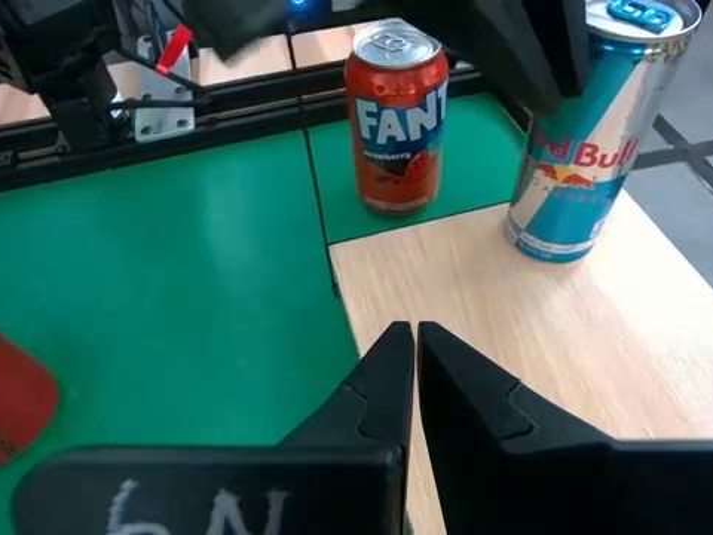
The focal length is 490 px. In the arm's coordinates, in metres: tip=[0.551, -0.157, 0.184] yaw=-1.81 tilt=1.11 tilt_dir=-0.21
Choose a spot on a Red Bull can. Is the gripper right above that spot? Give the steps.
Red Bull can: at (594, 141)
Spot straight below the gripper: below the image
Offset right in the image ≈ 0.083 m
Offset up in the image ≈ 0.122 m
Image right, in the arm's axes = (cos(yaw), sin(yaw)) = (cos(-1.81), sin(-1.81)) = (-0.237, -0.972)
Image up, in the arm's axes = (-sin(yaw), cos(yaw)) = (0.972, -0.237)
Move = offset right × image right + offset up × image up = 0.083 × (-0.237, -0.972) + 0.122 × (0.972, -0.237) = (0.099, -0.110) m
New position = tip + move = (0.551, -0.157) + (0.099, -0.110) = (0.650, -0.267) m
Length of the move = √(0.099² + (-0.110)²) = 0.148 m
Lined up (within 0.02 m)? 0.148 ≥ 0.02, so no
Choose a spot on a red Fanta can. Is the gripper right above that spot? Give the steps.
Red Fanta can: at (397, 121)
Spot straight below the gripper: below the image
Offset right in the image ≈ -0.001 m
Offset up in the image ≈ 0.210 m
Image right, in the arm's axes = (cos(yaw), sin(yaw)) = (cos(-1.81), sin(-1.81)) = (-0.237, -0.972)
Image up, in the arm's axes = (-sin(yaw), cos(yaw)) = (0.972, -0.237)
Move = offset right × image right + offset up × image up = -0.001 × (-0.237, -0.972) + 0.210 × (0.972, -0.237) = (0.204, -0.049) m
New position = tip + move = (0.551, -0.157) + (0.204, -0.049) = (0.755, -0.206) m
Length of the move = √(0.204² + (-0.049)²) = 0.210 m
Lined up (within 0.02 m)? 0.210 ≥ 0.02, so no
